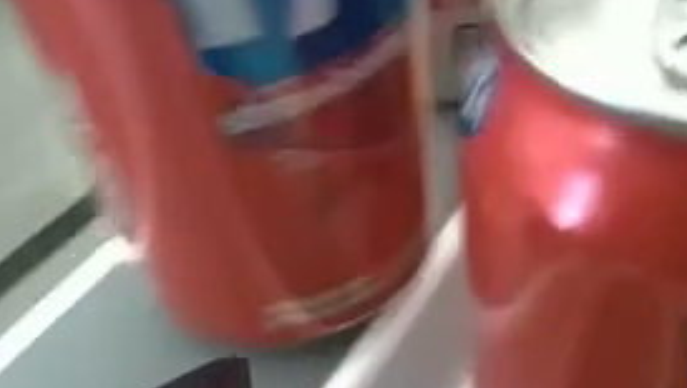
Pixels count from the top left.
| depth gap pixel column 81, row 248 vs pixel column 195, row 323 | 1.49 m. |
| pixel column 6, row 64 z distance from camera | 2.20 m. |
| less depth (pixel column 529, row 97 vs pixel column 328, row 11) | Pixel column 529, row 97. |
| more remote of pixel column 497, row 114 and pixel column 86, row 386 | Pixel column 86, row 386. |
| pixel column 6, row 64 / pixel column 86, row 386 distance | 2.20 m. |
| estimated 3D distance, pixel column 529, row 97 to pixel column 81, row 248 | 1.65 m. |
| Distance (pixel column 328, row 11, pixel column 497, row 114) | 0.04 m. |
